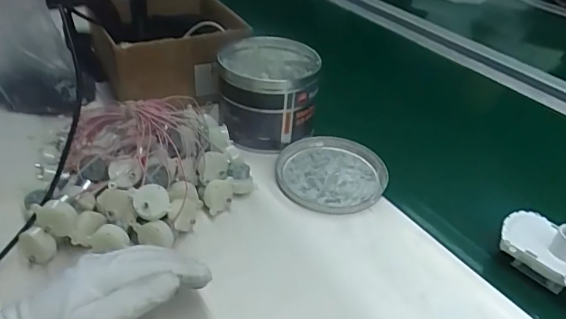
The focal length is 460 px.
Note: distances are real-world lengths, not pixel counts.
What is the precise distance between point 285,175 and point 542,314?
30.2cm

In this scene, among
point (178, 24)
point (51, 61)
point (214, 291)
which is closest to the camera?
point (214, 291)

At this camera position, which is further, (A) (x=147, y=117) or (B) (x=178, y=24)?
(B) (x=178, y=24)

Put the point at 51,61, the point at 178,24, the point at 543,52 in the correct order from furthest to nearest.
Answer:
the point at 543,52, the point at 178,24, the point at 51,61

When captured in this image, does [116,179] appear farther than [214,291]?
Yes

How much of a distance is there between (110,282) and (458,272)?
0.314 meters

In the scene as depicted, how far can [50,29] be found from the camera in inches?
22.95

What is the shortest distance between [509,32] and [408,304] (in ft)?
4.049

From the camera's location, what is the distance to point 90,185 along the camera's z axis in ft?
1.434

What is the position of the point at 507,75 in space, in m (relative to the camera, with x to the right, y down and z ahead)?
(0.407, -0.153, 0.830)

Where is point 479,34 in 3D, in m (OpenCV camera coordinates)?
(0.574, -0.365, 1.337)

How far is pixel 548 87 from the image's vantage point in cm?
80.3

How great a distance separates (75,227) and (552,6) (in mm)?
1288

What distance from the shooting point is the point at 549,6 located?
1.202 meters

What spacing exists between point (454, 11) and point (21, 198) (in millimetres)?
1160

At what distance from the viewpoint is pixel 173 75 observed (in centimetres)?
61.6

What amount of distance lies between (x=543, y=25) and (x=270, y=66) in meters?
1.003

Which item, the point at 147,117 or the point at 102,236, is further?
the point at 147,117

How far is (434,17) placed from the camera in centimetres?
127.5

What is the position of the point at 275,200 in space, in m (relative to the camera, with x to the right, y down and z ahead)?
(-0.009, 0.046, 0.509)

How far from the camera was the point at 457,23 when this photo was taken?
1287 mm

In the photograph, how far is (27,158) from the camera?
1.655ft

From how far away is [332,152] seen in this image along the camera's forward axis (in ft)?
1.917
